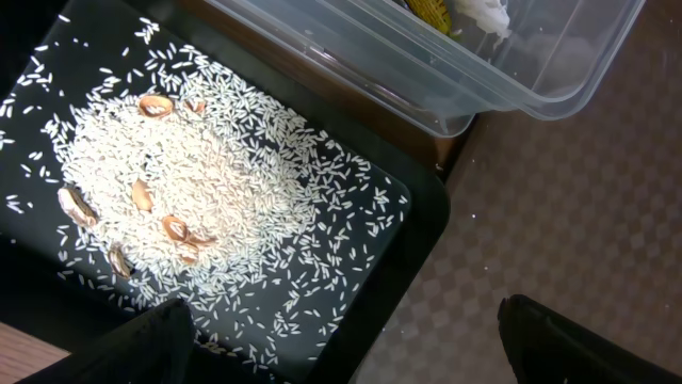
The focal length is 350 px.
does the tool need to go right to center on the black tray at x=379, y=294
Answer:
yes
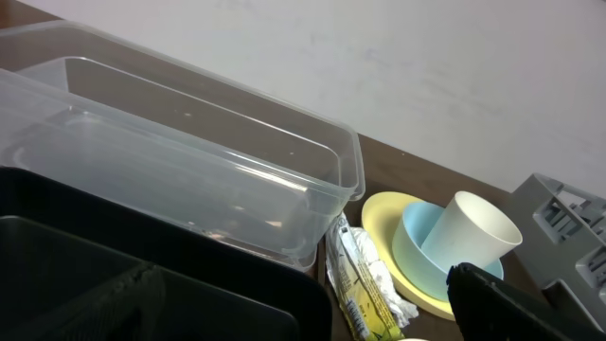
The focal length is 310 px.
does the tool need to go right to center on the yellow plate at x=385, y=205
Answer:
yes
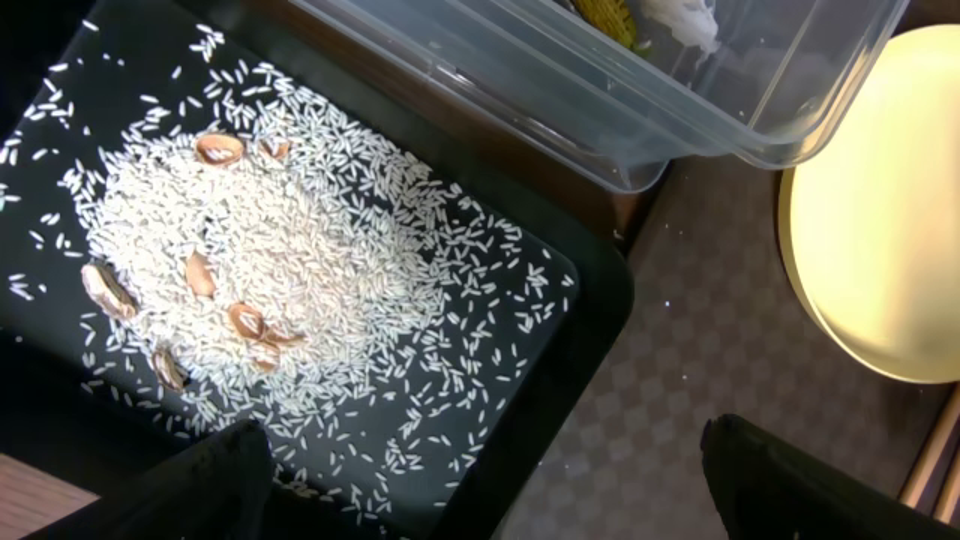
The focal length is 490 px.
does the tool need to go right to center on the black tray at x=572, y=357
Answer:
yes
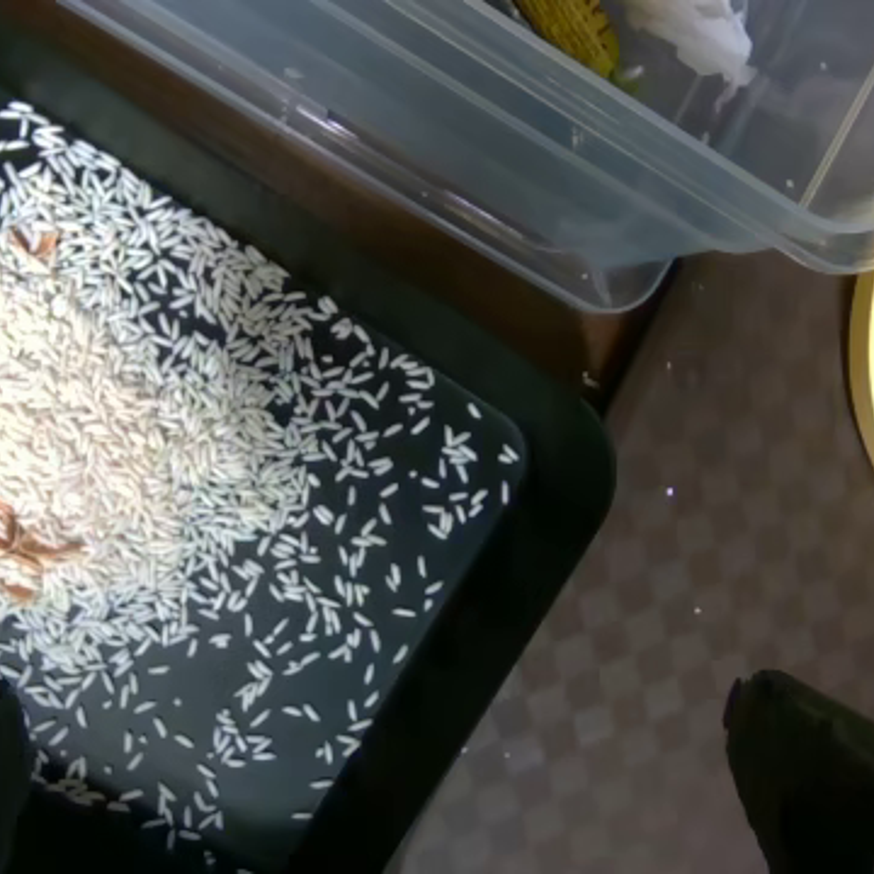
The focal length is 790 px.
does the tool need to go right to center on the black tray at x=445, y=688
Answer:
yes
